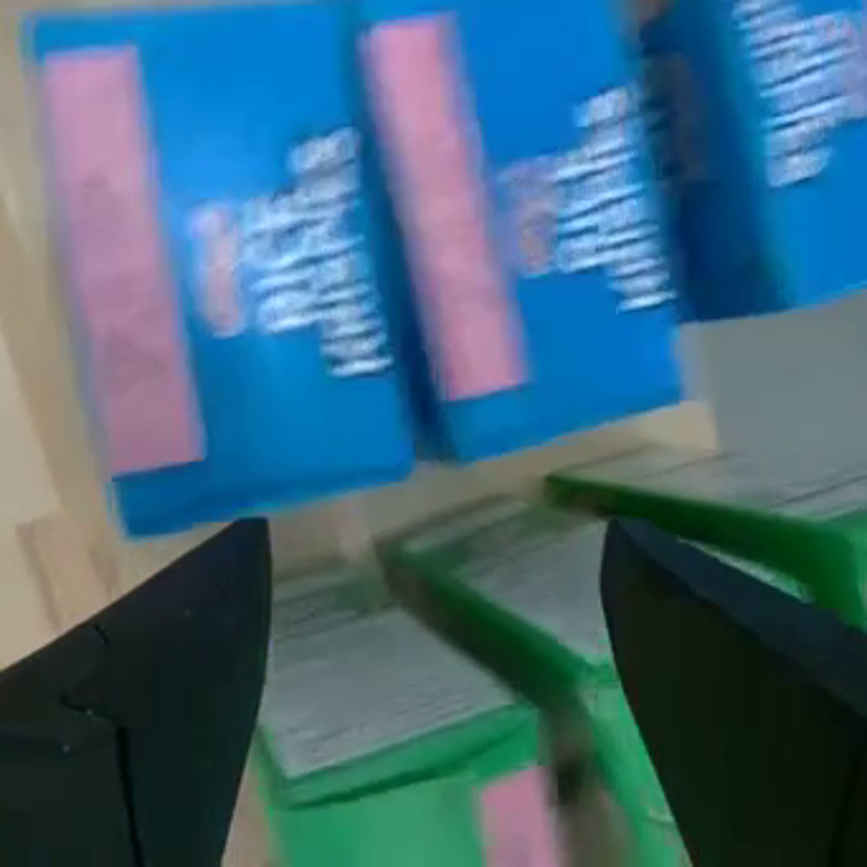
Question: Left or right: where is the blue box at column 533, row 295 relative to the jaws?
Answer: right

Question: what's the forward distance to the blue box at column 533, row 295 from the fingertips along the approach axis
Report lengths in millimetres.
Answer: 25

